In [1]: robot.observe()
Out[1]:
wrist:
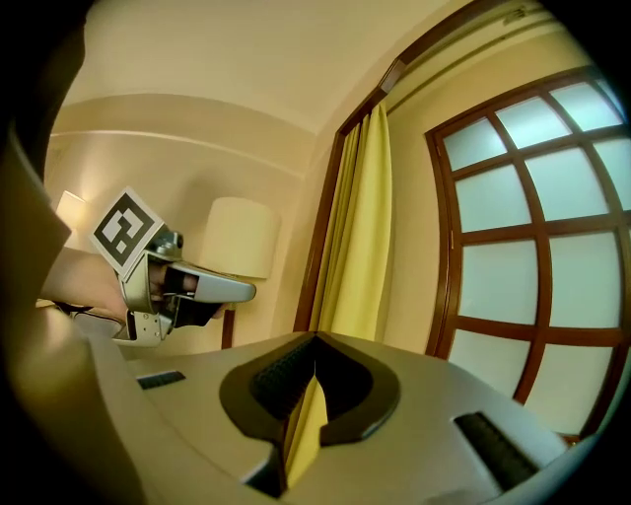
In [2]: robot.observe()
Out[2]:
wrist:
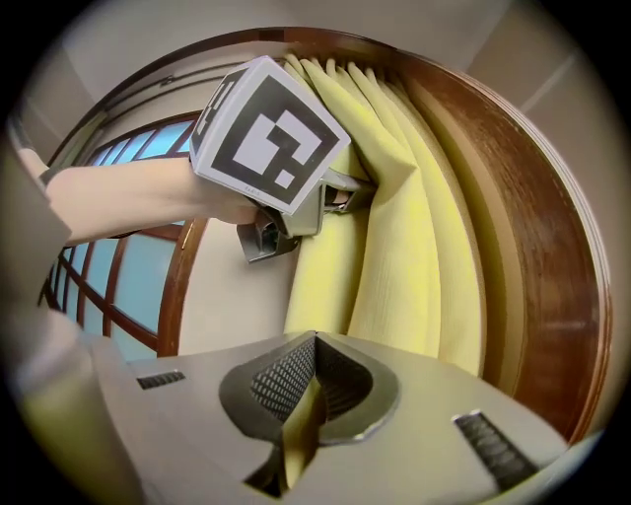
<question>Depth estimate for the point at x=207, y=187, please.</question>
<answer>around 98 mm</answer>
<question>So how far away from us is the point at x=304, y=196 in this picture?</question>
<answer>around 105 mm</answer>
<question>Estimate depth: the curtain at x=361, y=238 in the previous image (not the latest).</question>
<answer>around 415 mm</answer>
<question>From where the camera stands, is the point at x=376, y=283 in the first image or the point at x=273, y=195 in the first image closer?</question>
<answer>the point at x=376, y=283 in the first image</answer>
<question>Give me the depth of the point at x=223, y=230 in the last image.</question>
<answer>around 266 mm</answer>
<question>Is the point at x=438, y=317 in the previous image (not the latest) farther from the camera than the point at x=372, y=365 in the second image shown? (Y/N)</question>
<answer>Y</answer>
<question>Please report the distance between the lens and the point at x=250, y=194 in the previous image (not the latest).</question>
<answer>around 1108 mm</answer>
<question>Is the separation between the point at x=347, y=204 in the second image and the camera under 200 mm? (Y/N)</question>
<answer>Y</answer>
